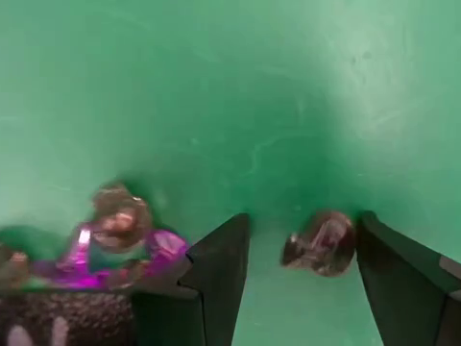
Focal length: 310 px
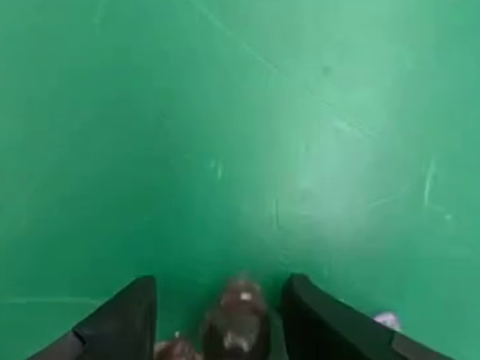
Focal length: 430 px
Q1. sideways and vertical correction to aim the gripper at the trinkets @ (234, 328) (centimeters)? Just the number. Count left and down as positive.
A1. (-0.3, 0.5)

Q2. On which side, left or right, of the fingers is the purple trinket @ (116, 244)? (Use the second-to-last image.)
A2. left

